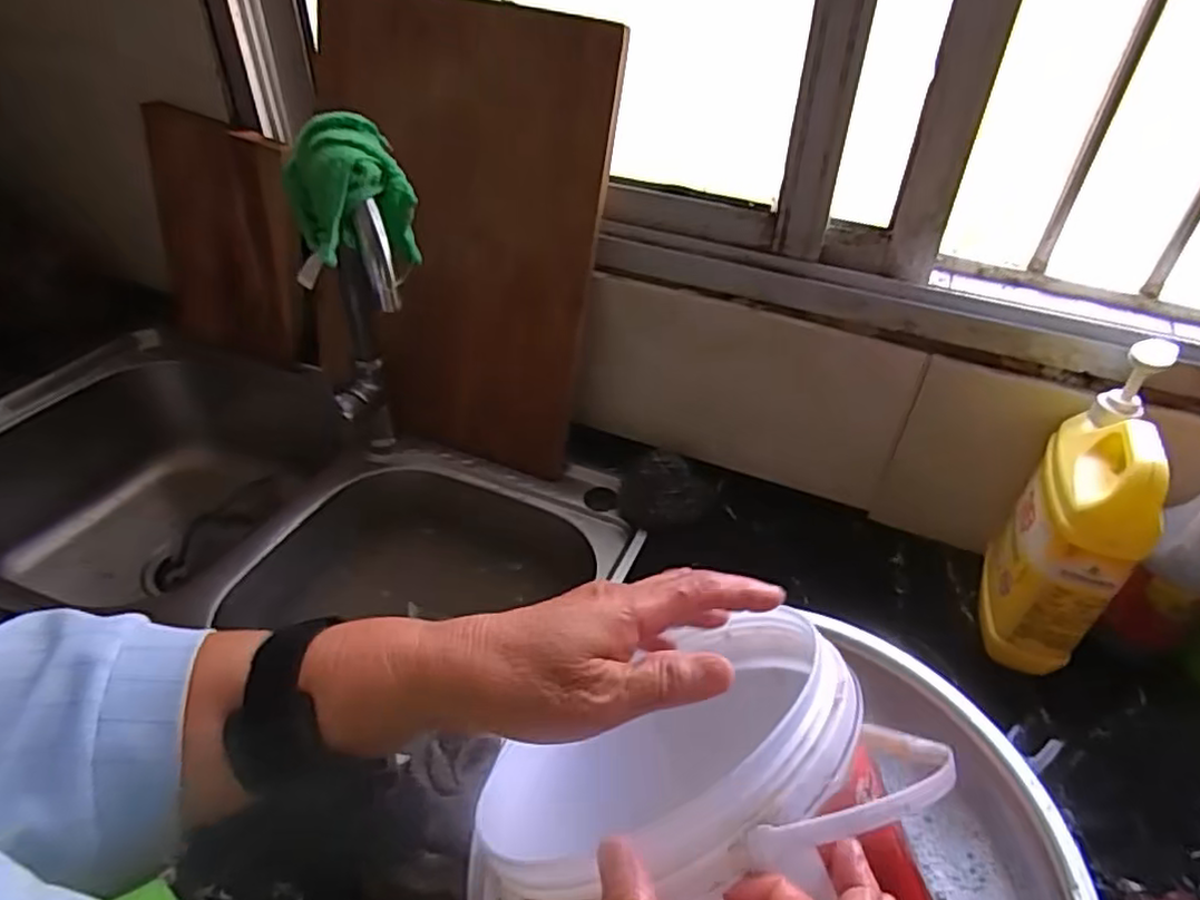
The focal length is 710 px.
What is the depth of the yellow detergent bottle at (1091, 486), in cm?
61.3
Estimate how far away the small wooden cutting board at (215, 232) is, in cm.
86.4
